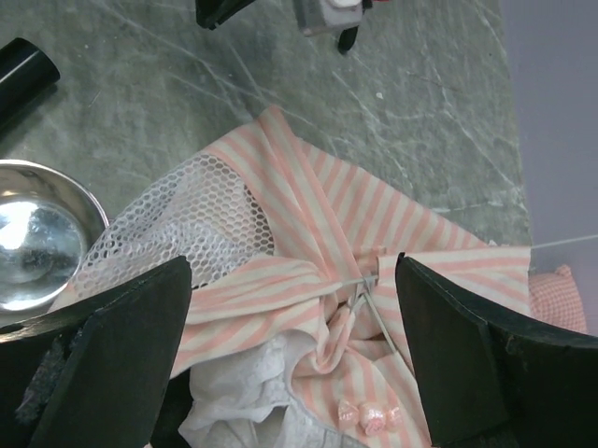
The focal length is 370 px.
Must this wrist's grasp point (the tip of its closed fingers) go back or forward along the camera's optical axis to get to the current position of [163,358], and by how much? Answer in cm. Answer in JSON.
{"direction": "back", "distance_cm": 3.1}

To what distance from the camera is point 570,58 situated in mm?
529

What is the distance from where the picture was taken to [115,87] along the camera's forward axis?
0.318 m

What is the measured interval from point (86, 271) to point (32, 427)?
201mm

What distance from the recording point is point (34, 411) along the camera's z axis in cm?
6.5

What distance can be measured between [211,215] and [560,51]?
1.876 ft

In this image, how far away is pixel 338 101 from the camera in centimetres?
42.7

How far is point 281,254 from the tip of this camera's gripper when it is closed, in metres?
0.166

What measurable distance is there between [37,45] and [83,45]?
3.3cm

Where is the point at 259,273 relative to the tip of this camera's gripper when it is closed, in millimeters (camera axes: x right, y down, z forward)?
(-31, 22, 137)

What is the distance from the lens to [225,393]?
0.257m

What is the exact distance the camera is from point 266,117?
33.0 cm

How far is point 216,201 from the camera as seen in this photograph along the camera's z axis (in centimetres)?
30.6

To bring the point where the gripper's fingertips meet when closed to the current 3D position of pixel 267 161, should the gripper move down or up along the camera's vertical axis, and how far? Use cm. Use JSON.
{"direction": "up", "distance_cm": 7.1}

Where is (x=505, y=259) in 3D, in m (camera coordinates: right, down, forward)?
(0.187, 0.035, 0.342)

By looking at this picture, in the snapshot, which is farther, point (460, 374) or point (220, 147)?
point (220, 147)

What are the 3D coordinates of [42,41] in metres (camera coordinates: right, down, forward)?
(-0.217, -0.149, 0.299)

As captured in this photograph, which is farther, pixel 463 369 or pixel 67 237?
pixel 67 237

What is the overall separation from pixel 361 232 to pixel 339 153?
10.8 cm

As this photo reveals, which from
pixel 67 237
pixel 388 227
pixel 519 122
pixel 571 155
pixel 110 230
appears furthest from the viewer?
pixel 519 122

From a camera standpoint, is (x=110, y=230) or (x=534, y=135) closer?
(x=110, y=230)

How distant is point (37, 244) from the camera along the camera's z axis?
27.1 centimetres

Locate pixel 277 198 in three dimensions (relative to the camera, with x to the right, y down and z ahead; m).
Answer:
(-0.024, -0.020, 0.313)

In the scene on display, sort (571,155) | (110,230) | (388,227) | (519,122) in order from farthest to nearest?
(519,122) → (571,155) → (388,227) → (110,230)

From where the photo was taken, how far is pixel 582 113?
20.05 inches

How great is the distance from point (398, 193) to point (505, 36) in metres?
0.452

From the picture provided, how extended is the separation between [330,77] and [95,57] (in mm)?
240
